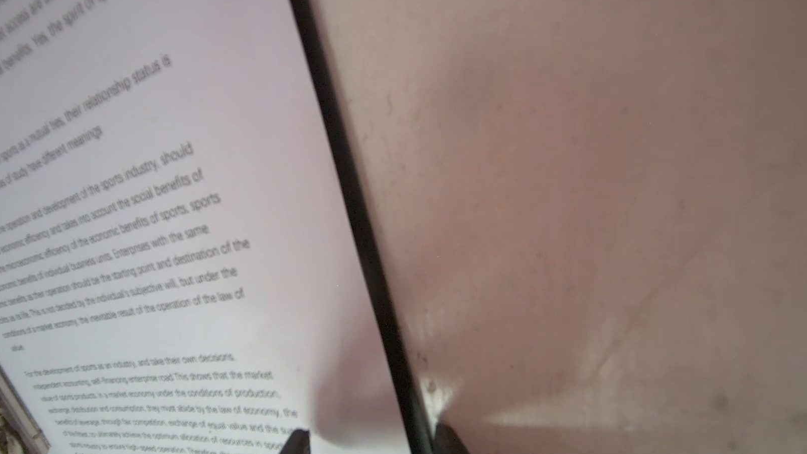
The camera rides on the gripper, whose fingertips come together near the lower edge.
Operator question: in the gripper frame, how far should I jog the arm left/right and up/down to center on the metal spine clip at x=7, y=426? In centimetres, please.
Left: 19.4cm / down: 7.3cm.
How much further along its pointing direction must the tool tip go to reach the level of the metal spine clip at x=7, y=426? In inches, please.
2.6in.
